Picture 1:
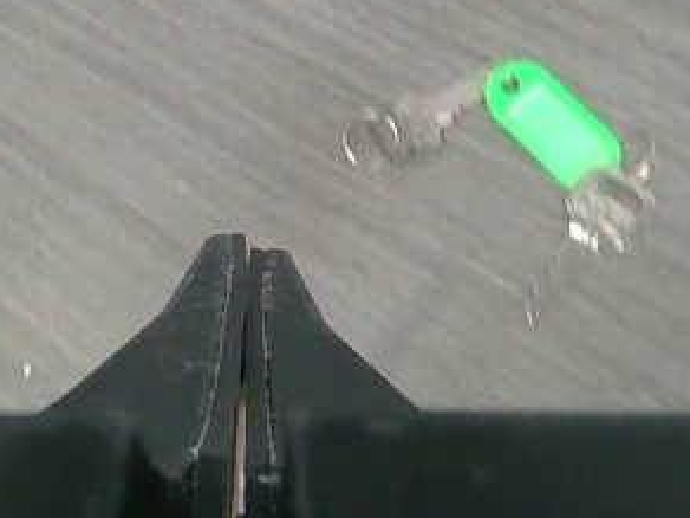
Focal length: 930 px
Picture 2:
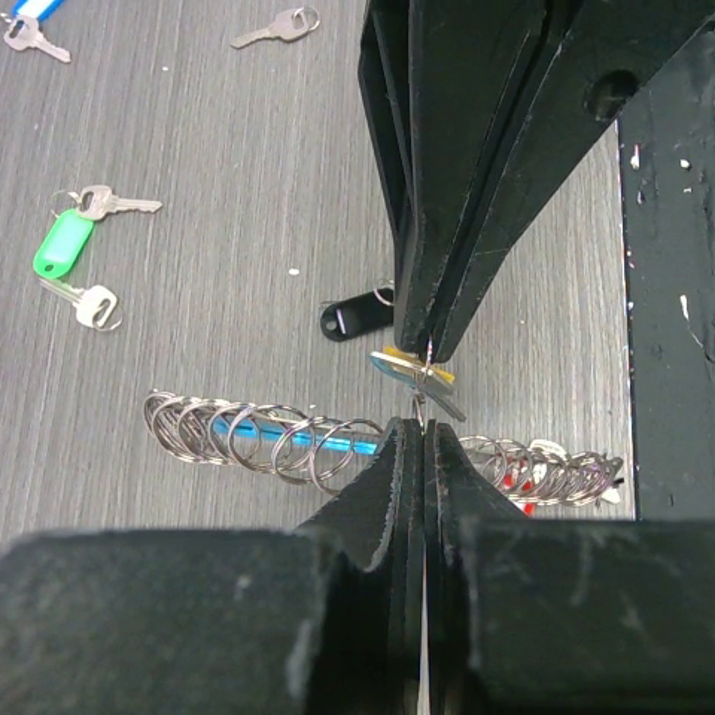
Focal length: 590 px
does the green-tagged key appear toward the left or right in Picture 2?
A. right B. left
B. left

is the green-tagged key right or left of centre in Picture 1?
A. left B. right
B. right

